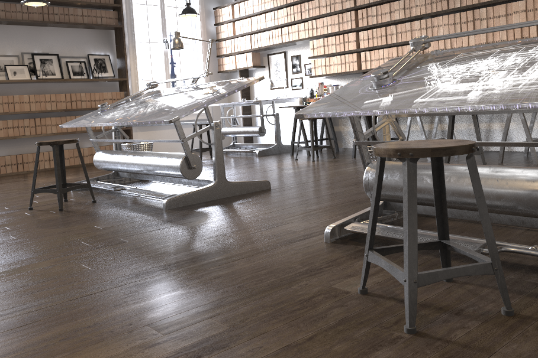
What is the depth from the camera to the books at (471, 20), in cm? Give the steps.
Edge pixels: (470, 10), (471, 30)
Actual size parallel to the image plane ≈ 21.9 cm
Apparent size = √((471 - 470)² + (30 - 10)²) = 20 px
Focal length ≈ 520 px
Distance = focal length · actual size / apparent size = 520 · 21.9 / 20 = 569.4 cm
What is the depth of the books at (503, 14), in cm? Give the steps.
Edge pixels: (502, 4), (503, 25)
Actual size parallel to the image plane ≈ 21.7 cm
Apparent size = √((503 - 502)² + (25 - 4)²) = 21 px
Distance = focal length · actual size / apparent size = 520 · 21.7 / 21 = 537.3 cm
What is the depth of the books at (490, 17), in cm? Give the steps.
Edge pixels: (489, 6), (490, 27)
Actual size parallel to the image plane ≈ 21.6 cm
Apparent size = √((490 - 489)² + (27 - 6)²) = 21 px
Distance = focal length · actual size / apparent size = 520 · 21.6 / 21 = 534.9 cm
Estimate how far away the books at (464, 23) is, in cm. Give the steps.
Edge pixels: (463, 12), (464, 31)
Actual size parallel to the image plane ≈ 21.3 cm
Apparent size = √((464 - 463)² + (31 - 12)²) = 19 px
Distance = focal length · actual size / apparent size = 520 · 21.3 / 19 = 582.9 cm
